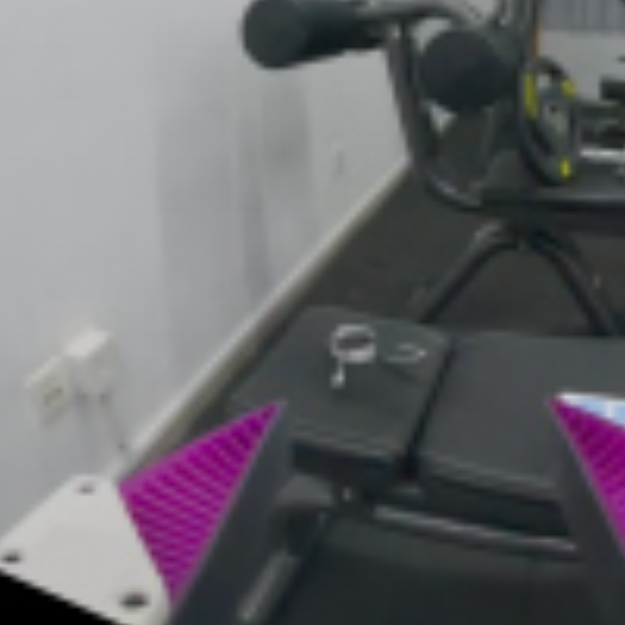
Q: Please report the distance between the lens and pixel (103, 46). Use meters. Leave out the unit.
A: 0.839
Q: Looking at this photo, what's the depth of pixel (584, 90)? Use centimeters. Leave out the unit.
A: 381.8
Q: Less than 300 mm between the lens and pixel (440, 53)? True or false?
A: False
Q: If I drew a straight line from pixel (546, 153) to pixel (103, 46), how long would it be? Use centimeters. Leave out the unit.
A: 86.9
